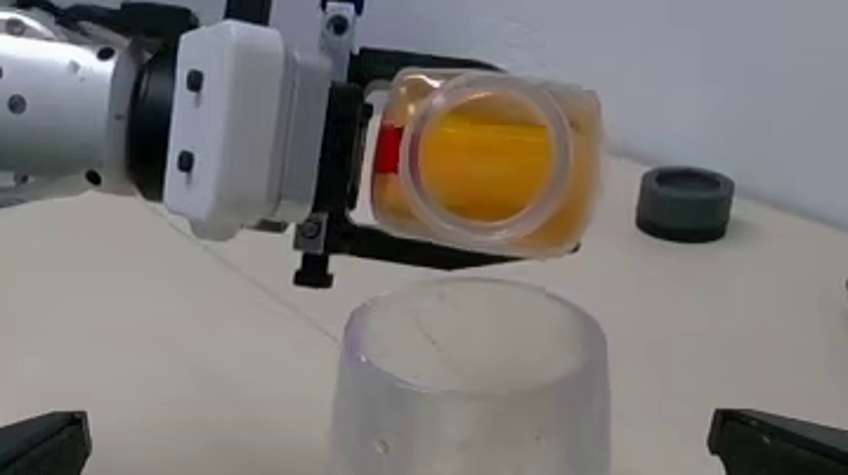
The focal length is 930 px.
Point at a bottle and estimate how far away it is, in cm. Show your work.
Position in the image: (485, 157)
Endpoints: (375, 139), (598, 182)
Size in the image = sqrt((598 - 375)**2 + (182 - 139)**2) = 227 px
Real size ~ 5.8 cm
Depth = focal length * real size / size in the image = 930 * 5.8 / 227 = 23.8 cm
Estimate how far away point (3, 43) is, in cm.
27.1
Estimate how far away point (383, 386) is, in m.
0.203
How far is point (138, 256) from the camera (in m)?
0.640
